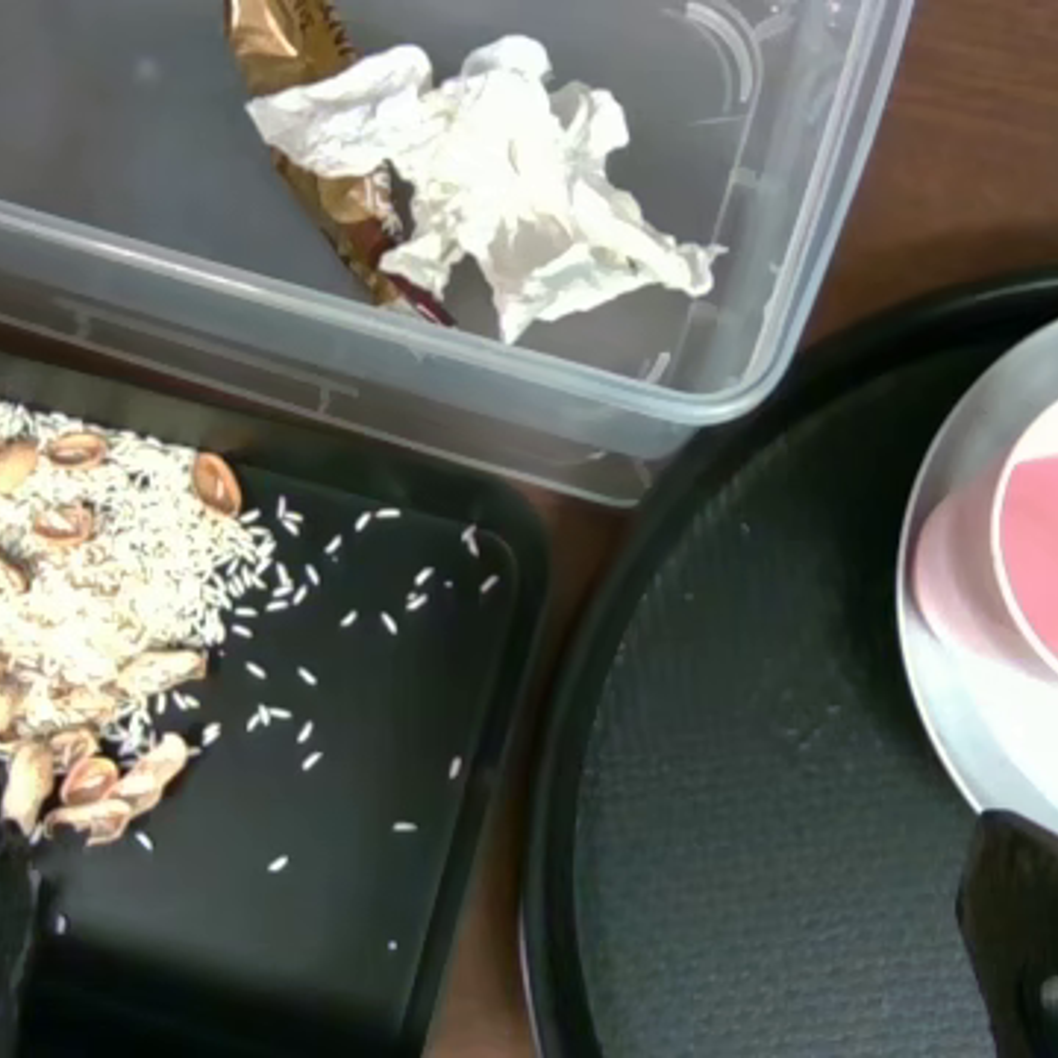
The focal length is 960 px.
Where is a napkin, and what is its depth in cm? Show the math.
Pixel: (521, 177)
Opposite edges: (391, 275), (602, 88)
Apparent size = sqrt((602 - 391)**2 + (275 - 88)**2) = 282 px
True size ~ 8.4 cm
Depth = focal length * true size / apparent size = 960 * 8.4 / 282 = 28.6 cm
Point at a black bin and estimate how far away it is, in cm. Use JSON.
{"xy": [362, 856], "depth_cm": 28.4}
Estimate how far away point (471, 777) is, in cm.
28.6
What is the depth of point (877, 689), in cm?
28.6
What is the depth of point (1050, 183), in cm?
31.2
